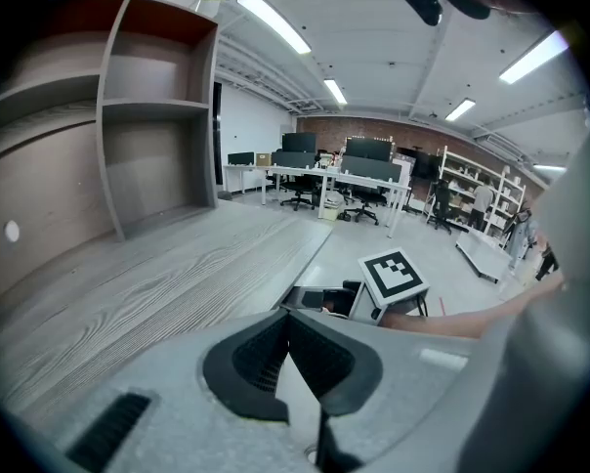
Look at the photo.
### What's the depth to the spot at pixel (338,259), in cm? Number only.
148.2

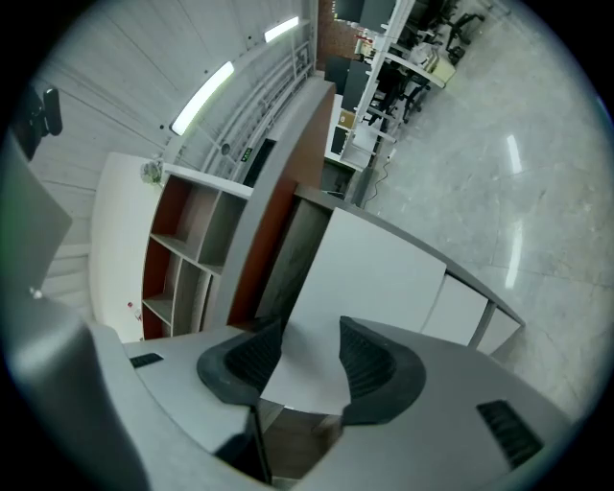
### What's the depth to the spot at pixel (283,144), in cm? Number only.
6.9

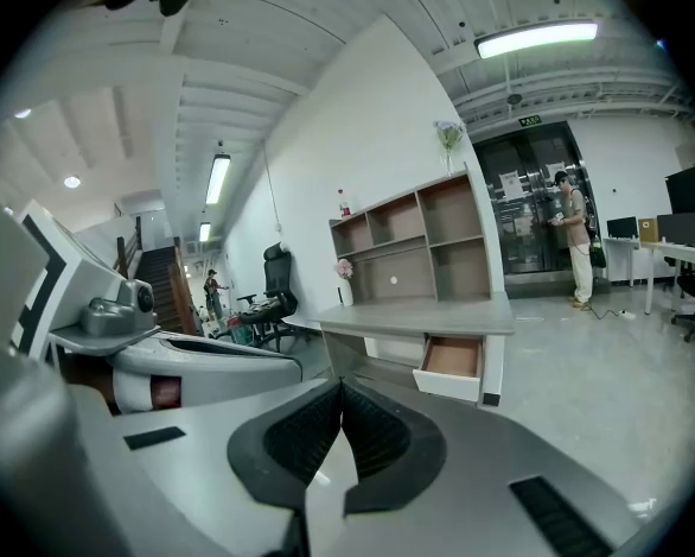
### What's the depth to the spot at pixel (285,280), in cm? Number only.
193.4

